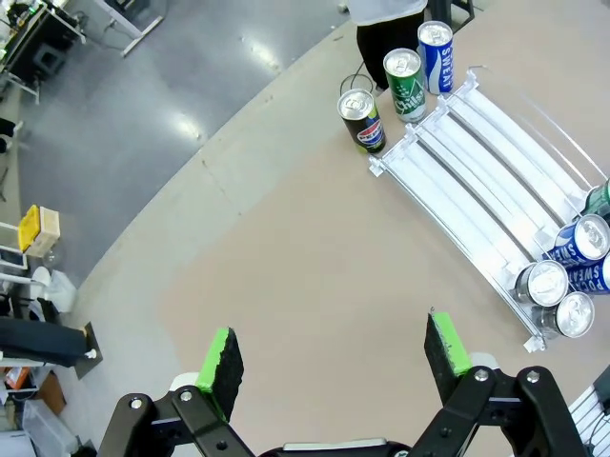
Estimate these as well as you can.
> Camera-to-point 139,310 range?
1.77 m
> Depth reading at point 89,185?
2.20 m
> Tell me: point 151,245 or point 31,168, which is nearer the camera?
point 151,245
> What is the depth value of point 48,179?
2.50 m
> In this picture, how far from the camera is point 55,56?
2.86 m
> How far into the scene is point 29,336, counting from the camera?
1.41 m
